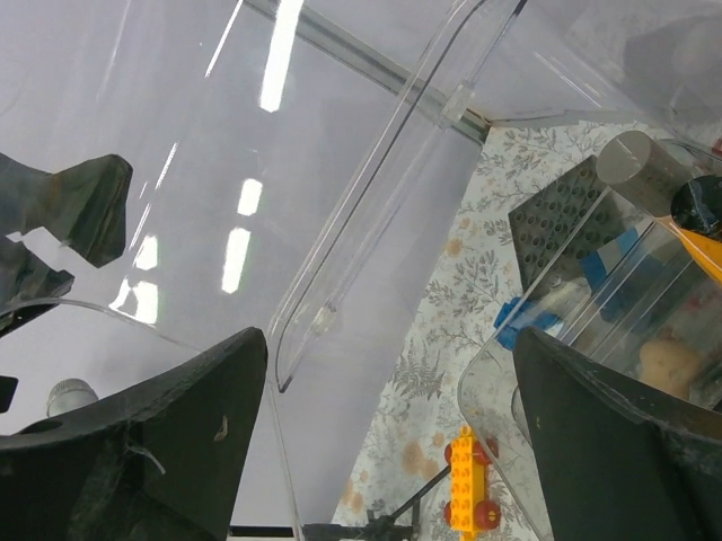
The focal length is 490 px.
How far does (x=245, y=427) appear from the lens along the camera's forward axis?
129mm

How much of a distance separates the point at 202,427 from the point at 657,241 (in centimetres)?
39.7

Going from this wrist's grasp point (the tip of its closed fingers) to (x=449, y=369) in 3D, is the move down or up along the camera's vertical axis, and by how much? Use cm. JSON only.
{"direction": "down", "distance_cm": 11.1}

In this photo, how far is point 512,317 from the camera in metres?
0.531

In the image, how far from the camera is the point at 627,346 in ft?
1.220

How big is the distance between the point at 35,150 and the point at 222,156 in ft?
0.640

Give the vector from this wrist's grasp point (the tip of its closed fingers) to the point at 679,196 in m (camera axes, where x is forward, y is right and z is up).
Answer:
(0.090, 0.154, 0.058)

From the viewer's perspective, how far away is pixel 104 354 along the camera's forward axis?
0.621 metres

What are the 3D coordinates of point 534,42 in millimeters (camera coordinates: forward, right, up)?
(469, 170, 224)

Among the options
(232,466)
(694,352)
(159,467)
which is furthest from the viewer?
(694,352)

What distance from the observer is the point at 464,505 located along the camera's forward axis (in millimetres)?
512

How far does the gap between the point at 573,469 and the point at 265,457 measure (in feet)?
2.360

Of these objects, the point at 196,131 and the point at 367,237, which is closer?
the point at 367,237

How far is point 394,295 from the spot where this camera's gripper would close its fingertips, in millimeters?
635

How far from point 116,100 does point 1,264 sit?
0.362 m

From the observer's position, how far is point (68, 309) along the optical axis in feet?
1.947

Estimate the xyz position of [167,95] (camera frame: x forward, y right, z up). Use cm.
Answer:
(58.6, -22.6, 20.5)

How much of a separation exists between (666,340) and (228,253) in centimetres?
51.5

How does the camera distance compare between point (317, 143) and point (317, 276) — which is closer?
point (317, 276)

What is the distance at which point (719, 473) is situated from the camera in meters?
0.053

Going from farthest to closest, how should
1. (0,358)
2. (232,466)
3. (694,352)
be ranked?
(0,358) > (694,352) > (232,466)

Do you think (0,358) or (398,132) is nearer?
(398,132)

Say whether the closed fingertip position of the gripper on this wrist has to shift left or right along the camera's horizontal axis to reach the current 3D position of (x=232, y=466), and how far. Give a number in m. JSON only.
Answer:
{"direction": "left", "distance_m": 0.040}

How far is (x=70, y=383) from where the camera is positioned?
565 millimetres

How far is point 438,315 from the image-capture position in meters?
0.697

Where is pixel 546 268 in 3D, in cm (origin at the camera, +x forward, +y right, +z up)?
(53.7, 20.9, 0.2)

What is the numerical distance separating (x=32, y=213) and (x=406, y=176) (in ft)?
0.713
